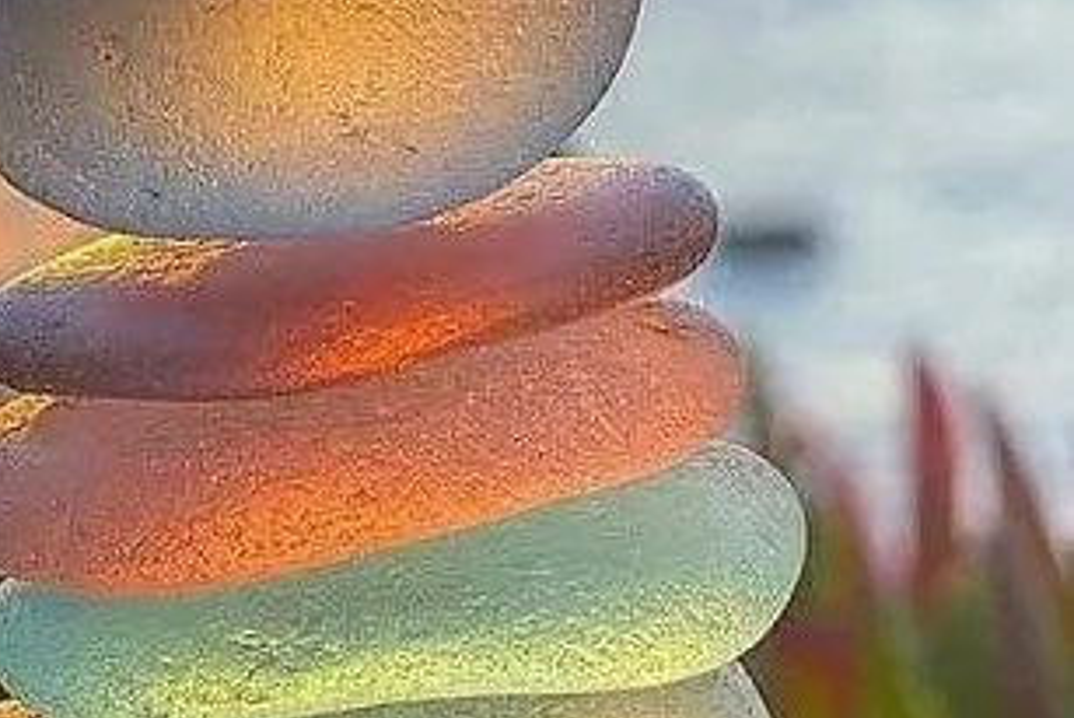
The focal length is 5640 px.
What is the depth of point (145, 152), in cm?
21.4
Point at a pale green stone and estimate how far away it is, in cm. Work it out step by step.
Location: (432, 614)
Edges: (5, 684), (802, 551)
Apparent size = √((802 − 5)² + (684 − 551)²) = 808 px
Real size ≈ 3.1 cm
Depth = focal length × real size ÷ apparent size = 5640 × 3.1 ÷ 808 = 21.6 cm
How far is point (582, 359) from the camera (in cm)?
22.0
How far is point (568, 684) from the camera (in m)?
0.216
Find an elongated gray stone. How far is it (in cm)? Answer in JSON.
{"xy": [306, 8], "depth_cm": 21.3}
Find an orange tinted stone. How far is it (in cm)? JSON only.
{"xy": [334, 457], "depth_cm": 21.6}
